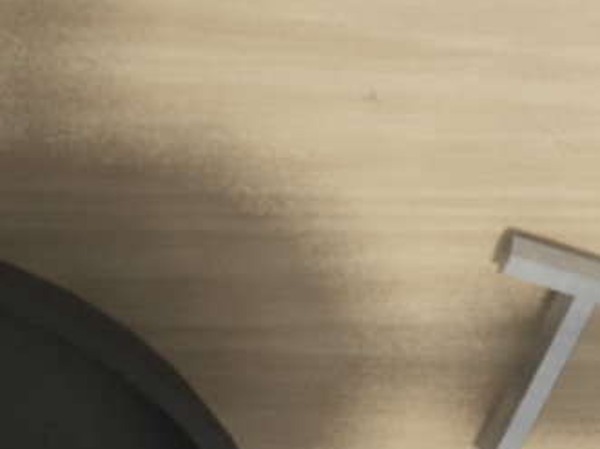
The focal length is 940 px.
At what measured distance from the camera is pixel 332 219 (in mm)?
135

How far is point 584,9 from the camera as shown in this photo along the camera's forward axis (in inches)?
4.59

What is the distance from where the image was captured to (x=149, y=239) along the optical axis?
14.0 cm

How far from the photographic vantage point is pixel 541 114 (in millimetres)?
124

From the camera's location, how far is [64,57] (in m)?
0.128

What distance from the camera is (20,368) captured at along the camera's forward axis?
0.486 feet

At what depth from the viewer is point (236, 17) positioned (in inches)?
4.81

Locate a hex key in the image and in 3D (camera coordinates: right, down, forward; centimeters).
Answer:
[550,341], at (3.6, 1.7, 13.5)
